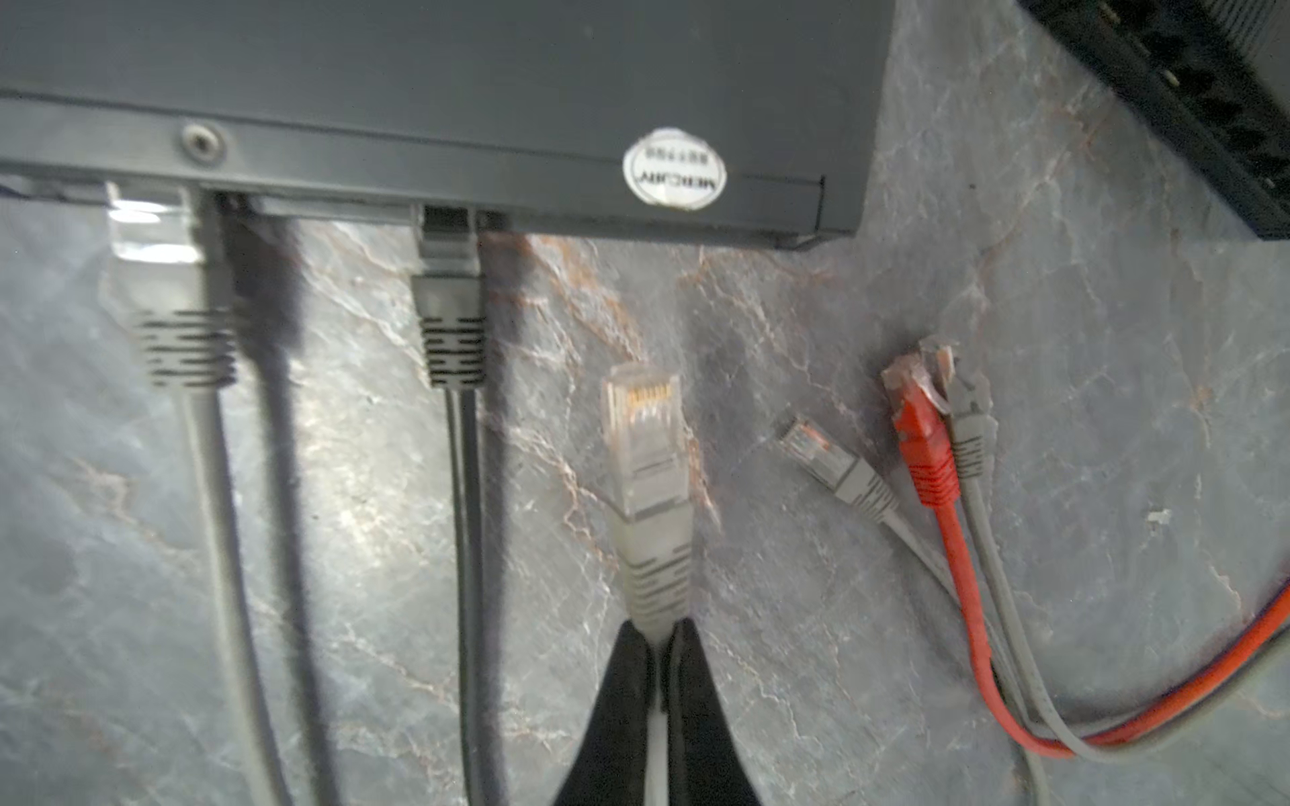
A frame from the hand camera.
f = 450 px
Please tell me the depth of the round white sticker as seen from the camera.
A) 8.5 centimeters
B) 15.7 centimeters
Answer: A
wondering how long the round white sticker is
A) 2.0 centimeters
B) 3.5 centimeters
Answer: A
